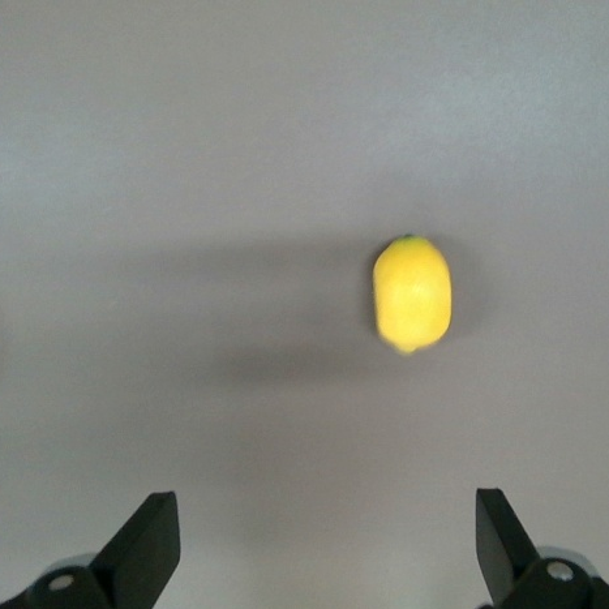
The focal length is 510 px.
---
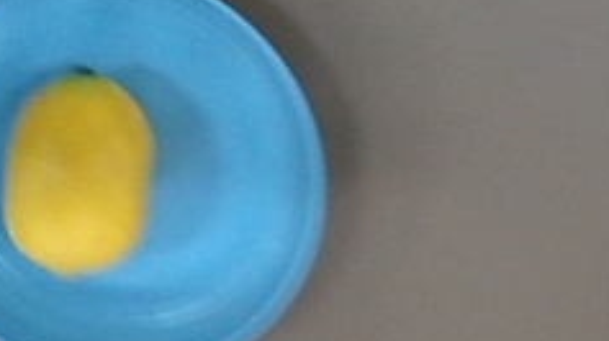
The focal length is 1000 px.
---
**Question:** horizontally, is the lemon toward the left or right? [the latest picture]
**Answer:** left

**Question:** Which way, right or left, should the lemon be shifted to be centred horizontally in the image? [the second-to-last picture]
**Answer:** left

